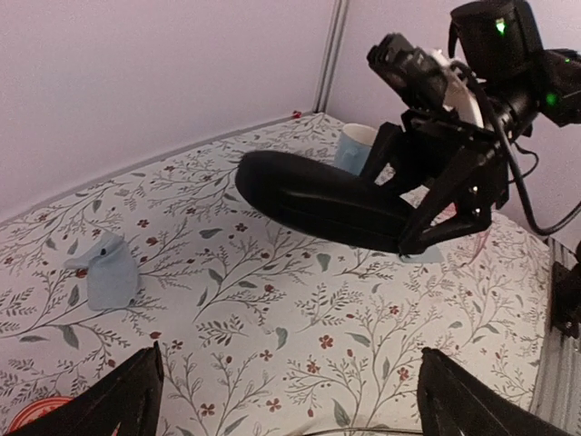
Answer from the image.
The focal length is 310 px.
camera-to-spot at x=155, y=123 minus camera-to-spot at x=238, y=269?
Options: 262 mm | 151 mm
151 mm
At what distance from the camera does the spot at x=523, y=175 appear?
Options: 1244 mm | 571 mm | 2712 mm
571 mm
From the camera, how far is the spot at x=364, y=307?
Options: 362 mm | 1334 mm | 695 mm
362 mm
